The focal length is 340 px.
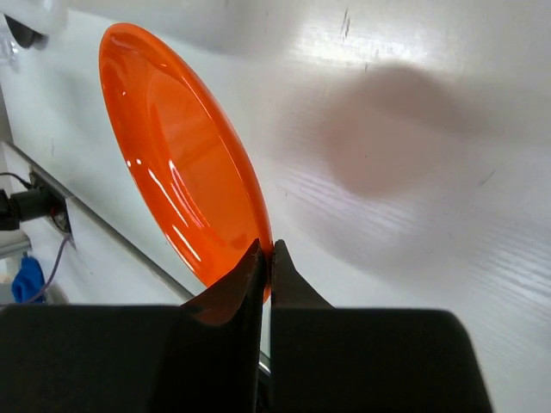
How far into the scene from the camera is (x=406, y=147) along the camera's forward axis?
0.218m

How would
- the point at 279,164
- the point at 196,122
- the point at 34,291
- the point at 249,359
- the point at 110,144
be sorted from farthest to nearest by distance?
the point at 34,291 > the point at 110,144 > the point at 279,164 > the point at 196,122 > the point at 249,359

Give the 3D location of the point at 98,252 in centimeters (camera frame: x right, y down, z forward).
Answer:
(-33.9, 8.9, 61.7)

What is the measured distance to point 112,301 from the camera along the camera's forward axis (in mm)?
645

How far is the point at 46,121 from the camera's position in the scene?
2.062ft

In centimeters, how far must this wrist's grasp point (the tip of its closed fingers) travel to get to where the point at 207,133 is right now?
6.9

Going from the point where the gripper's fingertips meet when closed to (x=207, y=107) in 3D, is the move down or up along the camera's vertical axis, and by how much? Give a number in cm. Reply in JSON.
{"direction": "up", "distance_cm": 5.6}

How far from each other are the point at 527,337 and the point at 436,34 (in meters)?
0.187

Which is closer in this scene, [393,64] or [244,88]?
[393,64]

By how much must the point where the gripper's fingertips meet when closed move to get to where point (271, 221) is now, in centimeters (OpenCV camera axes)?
(-0.5, -0.3, 16.5)

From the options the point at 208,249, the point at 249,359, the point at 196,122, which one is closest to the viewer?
the point at 249,359

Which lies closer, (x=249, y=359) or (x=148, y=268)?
(x=249, y=359)

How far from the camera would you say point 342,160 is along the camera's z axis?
25.1cm

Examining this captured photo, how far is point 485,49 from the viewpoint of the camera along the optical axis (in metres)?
0.178

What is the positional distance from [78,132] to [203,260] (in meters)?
0.465

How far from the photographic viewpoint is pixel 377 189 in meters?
0.238

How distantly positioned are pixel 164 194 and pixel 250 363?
0.175m

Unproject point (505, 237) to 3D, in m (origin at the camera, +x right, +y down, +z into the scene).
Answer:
(0.129, 0.020, 0.194)

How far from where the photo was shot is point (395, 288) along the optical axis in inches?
9.82

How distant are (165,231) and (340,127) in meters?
0.142

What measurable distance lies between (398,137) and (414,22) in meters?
0.067

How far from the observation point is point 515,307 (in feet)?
0.659

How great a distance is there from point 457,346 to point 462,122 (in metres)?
0.193

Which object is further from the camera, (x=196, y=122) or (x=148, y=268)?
(x=148, y=268)

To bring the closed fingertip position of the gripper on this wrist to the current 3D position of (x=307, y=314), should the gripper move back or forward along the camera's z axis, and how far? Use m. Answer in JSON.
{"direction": "back", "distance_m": 0.115}

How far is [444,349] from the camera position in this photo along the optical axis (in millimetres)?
31

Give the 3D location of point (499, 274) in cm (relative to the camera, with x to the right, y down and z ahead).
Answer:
(13.0, 4.3, 20.1)
